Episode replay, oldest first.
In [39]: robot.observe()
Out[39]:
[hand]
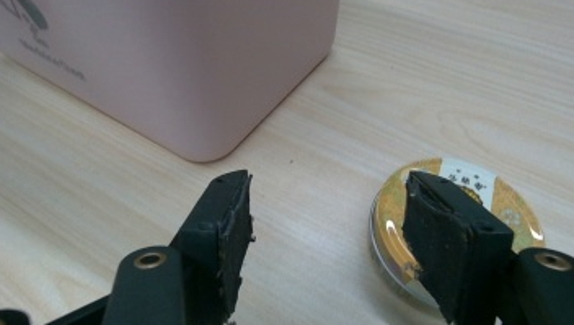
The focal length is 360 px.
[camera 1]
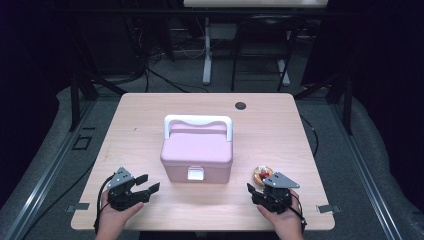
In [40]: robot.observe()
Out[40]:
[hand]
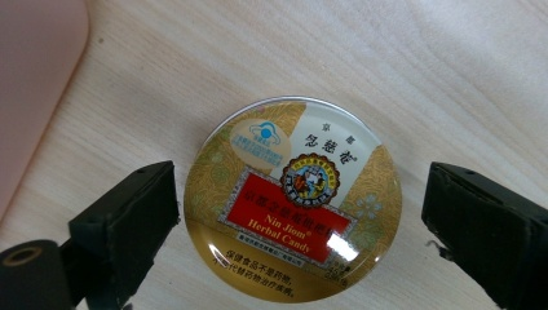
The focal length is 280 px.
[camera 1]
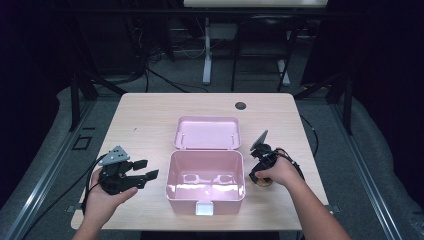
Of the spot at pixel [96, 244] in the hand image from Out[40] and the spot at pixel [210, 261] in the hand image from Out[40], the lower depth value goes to the spot at pixel [96, 244] in the hand image from Out[40].
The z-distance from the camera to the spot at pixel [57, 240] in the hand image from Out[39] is 169mm.
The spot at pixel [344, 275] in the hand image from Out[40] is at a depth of 96mm.
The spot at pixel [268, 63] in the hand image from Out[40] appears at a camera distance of 102mm.
